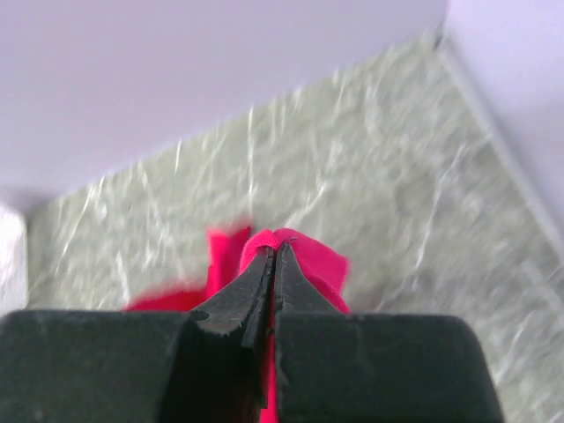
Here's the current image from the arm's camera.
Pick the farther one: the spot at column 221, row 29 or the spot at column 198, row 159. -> The spot at column 198, row 159.
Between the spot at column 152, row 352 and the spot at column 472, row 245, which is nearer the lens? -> The spot at column 152, row 352 sits closer.
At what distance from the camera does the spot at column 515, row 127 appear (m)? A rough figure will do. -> It's about 0.48 meters away.
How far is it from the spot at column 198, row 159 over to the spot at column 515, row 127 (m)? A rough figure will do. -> Somewhere around 0.51 meters.
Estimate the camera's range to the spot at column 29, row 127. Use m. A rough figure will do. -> I'd estimate 0.54 meters.
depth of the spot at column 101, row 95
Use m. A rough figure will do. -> Maybe 0.52 meters.
